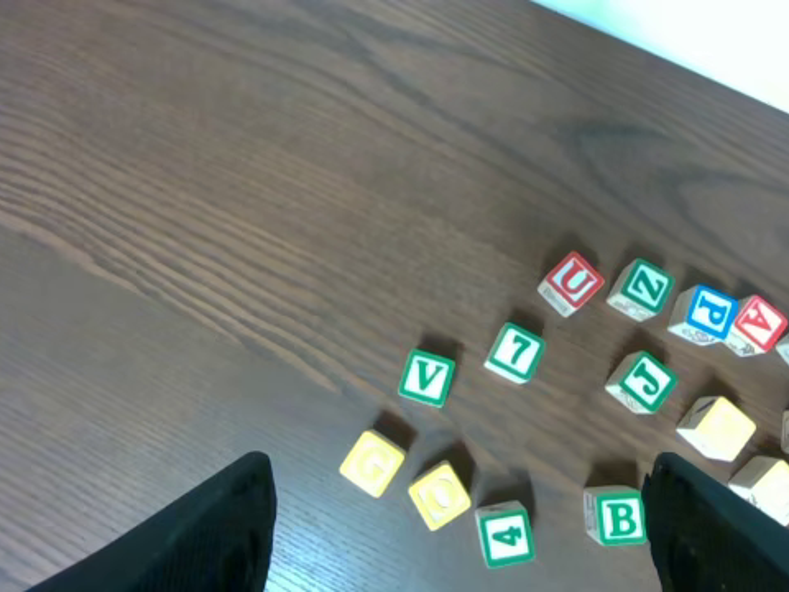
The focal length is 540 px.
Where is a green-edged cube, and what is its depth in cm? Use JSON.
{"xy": [505, 528], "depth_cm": 32.4}
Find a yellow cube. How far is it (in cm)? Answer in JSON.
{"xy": [373, 461], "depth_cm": 32.9}
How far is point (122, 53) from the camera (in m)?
0.417
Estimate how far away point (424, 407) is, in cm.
36.7
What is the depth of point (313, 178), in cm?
40.0
